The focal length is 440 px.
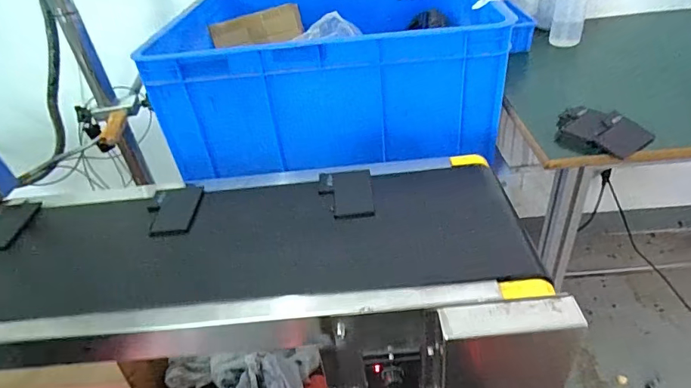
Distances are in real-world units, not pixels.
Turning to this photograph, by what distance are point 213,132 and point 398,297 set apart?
0.49 metres

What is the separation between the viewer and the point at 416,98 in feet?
2.31

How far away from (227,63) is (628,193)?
4.707 ft

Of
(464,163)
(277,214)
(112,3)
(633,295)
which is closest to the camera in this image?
(277,214)

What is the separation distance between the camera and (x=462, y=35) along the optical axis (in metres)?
0.64

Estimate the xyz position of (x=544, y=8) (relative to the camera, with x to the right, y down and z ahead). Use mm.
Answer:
(460, -429, 1006)

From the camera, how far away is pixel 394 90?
692 mm

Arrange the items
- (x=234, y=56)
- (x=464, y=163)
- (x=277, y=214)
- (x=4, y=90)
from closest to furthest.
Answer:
(x=277, y=214), (x=464, y=163), (x=234, y=56), (x=4, y=90)

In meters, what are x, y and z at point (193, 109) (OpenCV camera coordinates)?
(-0.254, -0.141, 0.727)

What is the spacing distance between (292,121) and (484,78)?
1.043 feet

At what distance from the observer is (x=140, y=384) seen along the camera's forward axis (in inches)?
33.48

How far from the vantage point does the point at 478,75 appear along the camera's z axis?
2.215 ft

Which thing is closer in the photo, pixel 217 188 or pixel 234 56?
pixel 217 188

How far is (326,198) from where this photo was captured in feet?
1.79

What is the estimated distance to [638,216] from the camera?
4.943 ft

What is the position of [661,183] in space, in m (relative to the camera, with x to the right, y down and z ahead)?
(1.063, -0.037, 1.464)

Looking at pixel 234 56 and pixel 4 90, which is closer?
pixel 234 56

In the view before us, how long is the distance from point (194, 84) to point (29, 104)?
1.22m

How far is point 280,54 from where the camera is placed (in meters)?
0.67

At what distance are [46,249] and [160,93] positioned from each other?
327mm

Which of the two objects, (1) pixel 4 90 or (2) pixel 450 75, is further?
(1) pixel 4 90

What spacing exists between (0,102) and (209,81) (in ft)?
3.89

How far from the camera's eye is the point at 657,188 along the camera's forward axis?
1.47 meters
